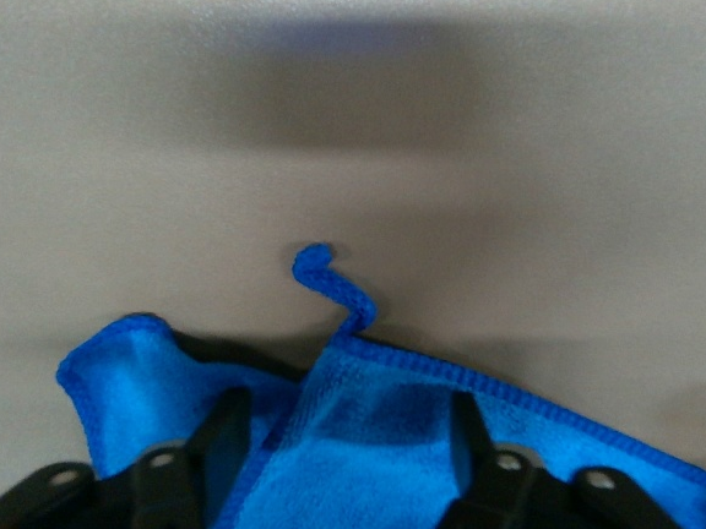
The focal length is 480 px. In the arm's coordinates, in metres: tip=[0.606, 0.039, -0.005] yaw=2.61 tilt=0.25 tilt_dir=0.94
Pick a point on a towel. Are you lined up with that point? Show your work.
Towel: at (381, 391)
Spot straight below the gripper: (353, 411)
Offset right in the picture ≈ 0.010 m
Offset up in the picture ≈ 0.015 m
Picture right, in the arm's axes = (cos(yaw), sin(yaw)) = (cos(2.61), sin(2.61)) = (-0.862, 0.507)
Picture up, in the arm's axes = (-sin(yaw), cos(yaw)) = (-0.507, -0.862)
Move = offset right × picture right + offset up × picture up = 0.010 × (-0.862, 0.507) + 0.015 × (-0.507, -0.862) = (-0.016, -0.008) m
Target = tip + move = (0.606, 0.039) + (-0.016, -0.008) = (0.590, 0.031) m
Length of the move = √((-0.016)² + (-0.008)²) = 0.018 m
Lined up (within 0.02 m)? 0.018 < 0.02, so yes
